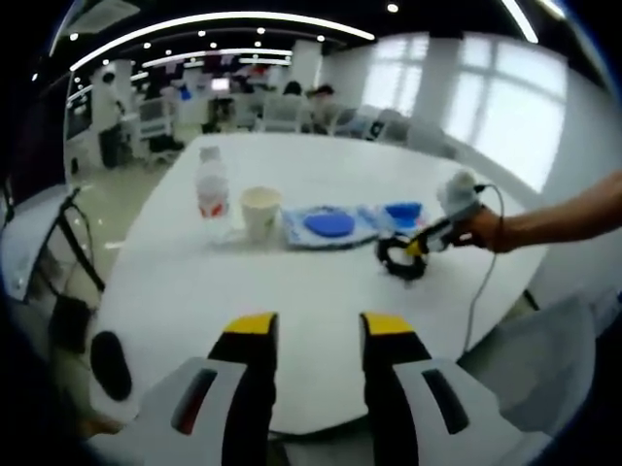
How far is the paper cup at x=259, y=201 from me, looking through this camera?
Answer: Around 13.3 inches.
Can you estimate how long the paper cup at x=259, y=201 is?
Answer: Around 3.8 inches.
